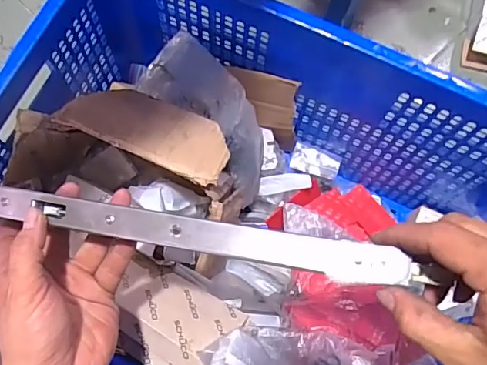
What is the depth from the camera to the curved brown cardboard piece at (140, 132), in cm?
51.6
